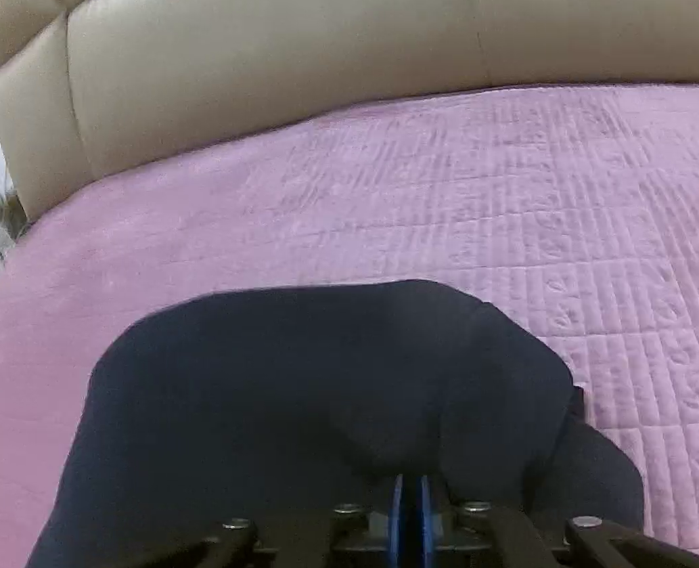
* **range to the beige padded headboard at (417, 7):** 57 centimetres
* **pixel (51, 356) ↔ pixel (496, 51) distance:** 62 centimetres
